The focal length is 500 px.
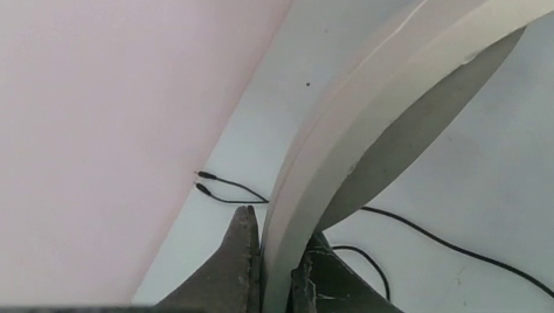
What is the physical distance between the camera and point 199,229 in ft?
2.297

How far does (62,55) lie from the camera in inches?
21.93

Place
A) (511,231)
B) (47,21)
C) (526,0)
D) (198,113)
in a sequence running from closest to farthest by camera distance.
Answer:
(526,0)
(511,231)
(47,21)
(198,113)

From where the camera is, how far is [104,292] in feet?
2.474

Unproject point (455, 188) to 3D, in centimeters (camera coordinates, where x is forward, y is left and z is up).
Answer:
(45.0, -16.1, -2.9)

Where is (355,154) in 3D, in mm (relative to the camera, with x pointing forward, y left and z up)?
(94, -15, 0)

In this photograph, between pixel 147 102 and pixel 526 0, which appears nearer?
pixel 526 0

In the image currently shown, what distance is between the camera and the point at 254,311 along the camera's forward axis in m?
0.082

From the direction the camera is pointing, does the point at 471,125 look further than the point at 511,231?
Yes

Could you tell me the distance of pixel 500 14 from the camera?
0.280 feet

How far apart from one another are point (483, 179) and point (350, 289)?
38.6 cm

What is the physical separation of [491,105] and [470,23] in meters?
0.390

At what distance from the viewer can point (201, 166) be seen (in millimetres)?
733

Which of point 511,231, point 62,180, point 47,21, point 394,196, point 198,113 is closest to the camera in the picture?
point 511,231

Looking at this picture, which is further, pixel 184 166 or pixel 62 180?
pixel 184 166

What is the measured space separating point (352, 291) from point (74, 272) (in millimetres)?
704

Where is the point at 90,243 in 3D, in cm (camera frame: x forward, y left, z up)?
(69.8, 25.7, -12.0)

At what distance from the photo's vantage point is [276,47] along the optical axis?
26.68 inches

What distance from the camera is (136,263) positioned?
0.757 meters

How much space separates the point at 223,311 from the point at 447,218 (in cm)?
40.8

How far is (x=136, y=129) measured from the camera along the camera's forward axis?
65.0 cm

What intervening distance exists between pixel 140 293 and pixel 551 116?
613 mm

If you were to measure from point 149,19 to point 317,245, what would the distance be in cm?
53.6
